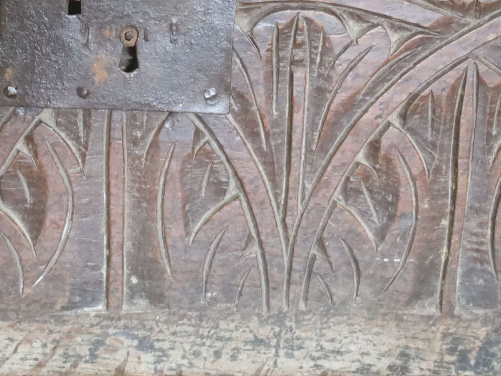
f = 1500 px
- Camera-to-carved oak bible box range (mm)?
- 826 mm
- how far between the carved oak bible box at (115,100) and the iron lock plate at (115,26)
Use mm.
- 41 mm
